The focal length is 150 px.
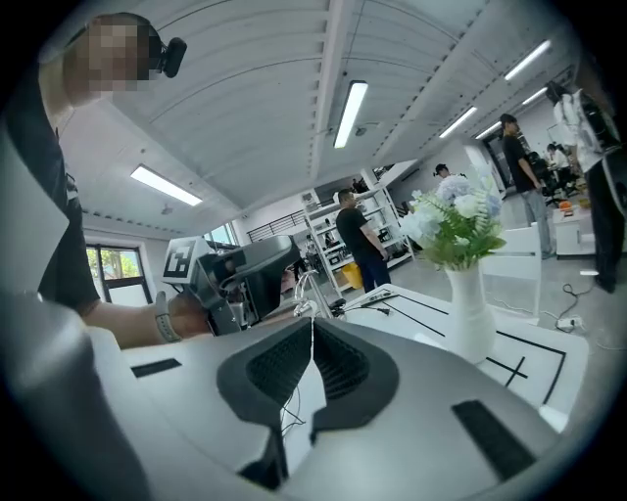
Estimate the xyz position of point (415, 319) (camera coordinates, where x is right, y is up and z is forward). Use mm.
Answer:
(311, -226, 376)

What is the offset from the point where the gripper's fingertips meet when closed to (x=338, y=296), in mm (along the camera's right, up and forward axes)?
(480, -971, 2763)

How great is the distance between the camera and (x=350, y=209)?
156.9 cm

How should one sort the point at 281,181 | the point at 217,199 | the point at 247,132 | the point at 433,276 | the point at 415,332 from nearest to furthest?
1. the point at 415,332
2. the point at 247,132
3. the point at 433,276
4. the point at 217,199
5. the point at 281,181

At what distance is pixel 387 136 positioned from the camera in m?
2.788

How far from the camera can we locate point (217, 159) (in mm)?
1732

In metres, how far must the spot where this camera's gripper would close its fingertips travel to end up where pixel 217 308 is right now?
0.121

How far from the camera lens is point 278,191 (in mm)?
3408

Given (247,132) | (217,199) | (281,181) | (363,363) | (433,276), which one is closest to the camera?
(363,363)

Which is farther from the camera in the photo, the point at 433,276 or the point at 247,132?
the point at 433,276

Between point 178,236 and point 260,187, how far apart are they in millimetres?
2529

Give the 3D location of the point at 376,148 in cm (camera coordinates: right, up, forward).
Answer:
(158.1, 252.1, 322.5)

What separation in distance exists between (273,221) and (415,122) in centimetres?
538.0

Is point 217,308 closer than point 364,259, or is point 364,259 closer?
point 217,308

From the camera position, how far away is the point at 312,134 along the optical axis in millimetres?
2039

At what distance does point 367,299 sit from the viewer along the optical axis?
62.0 centimetres

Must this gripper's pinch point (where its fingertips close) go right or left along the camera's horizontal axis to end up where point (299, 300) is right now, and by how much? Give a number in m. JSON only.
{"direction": "left", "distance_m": 0.046}

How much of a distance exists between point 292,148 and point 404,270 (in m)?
3.128

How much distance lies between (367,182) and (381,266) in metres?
2.972

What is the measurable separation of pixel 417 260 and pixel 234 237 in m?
6.064

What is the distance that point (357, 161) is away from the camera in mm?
3637

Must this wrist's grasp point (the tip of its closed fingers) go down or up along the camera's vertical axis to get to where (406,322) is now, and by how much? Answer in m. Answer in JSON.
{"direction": "down", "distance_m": 0.186}

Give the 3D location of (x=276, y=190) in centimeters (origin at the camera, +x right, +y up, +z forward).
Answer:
(-92.8, 136.1, 339.9)

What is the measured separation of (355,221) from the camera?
1526 millimetres

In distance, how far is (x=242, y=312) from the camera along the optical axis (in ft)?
0.548

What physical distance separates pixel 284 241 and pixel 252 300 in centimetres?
9.8

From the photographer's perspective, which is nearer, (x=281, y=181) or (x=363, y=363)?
(x=363, y=363)
